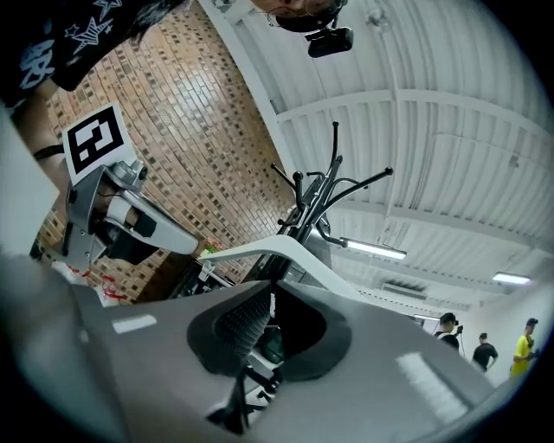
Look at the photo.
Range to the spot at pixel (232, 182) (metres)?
Around 1.106 m.

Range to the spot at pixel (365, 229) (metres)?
Around 2.070 m.

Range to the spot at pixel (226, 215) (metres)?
Around 1.122 m.

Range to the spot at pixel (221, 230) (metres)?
Around 1.105 m.

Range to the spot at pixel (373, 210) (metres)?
Around 1.592 m.

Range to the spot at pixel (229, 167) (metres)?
Around 1.061 m.

